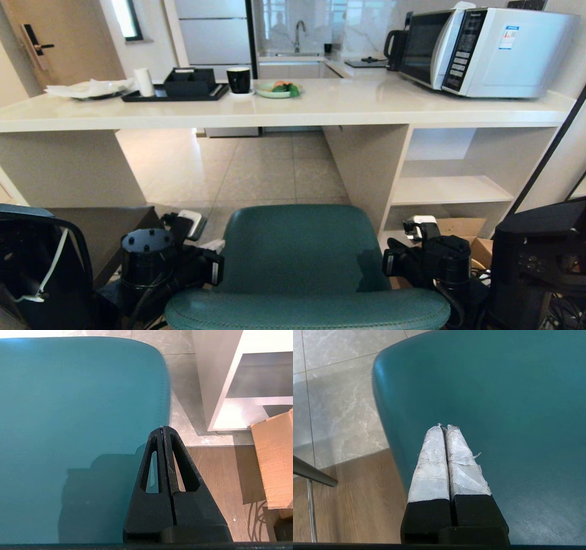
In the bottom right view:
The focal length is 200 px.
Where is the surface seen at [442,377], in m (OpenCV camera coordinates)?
(0.003, -0.087, 0.277)

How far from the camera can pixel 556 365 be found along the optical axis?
11.51 inches

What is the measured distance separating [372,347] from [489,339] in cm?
107.5

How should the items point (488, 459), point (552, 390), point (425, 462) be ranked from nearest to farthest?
point (425, 462) → point (488, 459) → point (552, 390)

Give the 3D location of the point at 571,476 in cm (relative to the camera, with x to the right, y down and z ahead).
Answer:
(14.1, 3.9, 21.9)

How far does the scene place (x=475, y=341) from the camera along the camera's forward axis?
1.002 feet

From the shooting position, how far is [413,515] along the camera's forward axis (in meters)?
0.07

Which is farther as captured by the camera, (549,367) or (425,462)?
(549,367)

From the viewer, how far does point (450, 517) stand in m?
0.07

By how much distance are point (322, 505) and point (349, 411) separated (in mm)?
458

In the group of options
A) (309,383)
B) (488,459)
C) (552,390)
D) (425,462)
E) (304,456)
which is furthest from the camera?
(309,383)

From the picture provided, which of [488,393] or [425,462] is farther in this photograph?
[488,393]

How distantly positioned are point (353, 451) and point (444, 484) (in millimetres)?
880

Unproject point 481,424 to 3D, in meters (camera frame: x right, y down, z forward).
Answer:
(0.051, -0.019, 0.247)

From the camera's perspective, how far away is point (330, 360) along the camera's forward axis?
1.11 m

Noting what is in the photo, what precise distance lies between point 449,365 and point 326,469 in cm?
78.4

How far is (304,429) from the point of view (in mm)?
908

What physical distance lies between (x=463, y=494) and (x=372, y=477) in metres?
0.82

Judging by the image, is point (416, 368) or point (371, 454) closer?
point (416, 368)

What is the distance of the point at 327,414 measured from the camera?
0.95 m

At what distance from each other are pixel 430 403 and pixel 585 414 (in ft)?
0.64

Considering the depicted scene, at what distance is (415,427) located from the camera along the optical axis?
245mm

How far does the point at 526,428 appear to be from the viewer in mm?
248
